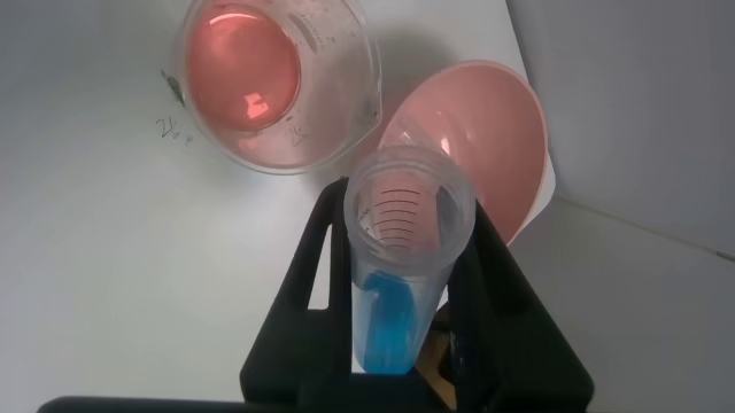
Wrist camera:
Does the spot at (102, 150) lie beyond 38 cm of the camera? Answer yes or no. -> no
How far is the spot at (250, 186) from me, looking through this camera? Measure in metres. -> 0.255 m
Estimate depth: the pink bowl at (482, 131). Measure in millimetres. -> 288 mm
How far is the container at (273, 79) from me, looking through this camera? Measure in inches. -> 9.3 in
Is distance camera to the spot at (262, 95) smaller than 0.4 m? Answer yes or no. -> yes
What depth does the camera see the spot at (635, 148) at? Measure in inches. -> 11.8 in
